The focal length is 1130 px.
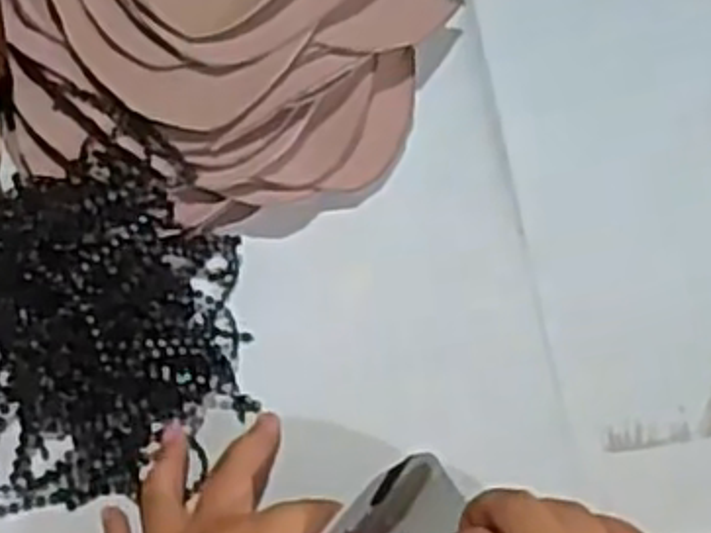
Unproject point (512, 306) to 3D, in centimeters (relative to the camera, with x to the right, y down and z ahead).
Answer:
(7.0, 1.8, 52.5)

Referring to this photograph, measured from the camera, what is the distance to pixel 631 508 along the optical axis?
19.19 inches

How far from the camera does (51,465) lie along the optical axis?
0.48 meters

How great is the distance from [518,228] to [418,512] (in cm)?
14.5

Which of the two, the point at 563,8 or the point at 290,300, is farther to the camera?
the point at 563,8

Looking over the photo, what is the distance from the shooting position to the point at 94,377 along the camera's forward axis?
47.5 centimetres

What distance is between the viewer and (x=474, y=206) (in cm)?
54.5

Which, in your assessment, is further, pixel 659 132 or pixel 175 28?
pixel 659 132

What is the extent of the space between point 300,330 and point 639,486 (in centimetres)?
15.7

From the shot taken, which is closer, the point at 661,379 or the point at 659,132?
the point at 661,379

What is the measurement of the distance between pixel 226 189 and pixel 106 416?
0.12 metres

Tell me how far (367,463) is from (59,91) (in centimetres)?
22.8

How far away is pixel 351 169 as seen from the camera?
53.7 cm

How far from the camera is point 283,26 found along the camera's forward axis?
20.39 inches

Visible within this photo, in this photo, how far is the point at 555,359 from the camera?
0.52 meters

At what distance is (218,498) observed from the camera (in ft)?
1.45

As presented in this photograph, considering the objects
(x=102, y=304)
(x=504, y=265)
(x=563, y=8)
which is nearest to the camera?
(x=102, y=304)

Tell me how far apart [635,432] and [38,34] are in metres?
0.33

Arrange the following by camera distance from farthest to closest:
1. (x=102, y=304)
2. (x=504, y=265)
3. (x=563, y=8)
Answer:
1. (x=563, y=8)
2. (x=504, y=265)
3. (x=102, y=304)

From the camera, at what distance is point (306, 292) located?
0.52 metres

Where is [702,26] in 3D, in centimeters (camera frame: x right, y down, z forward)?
(17.7, -12.4, 60.0)

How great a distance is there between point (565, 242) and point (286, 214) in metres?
0.13

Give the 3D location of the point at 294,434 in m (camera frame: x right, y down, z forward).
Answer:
(-0.027, 0.072, 0.495)
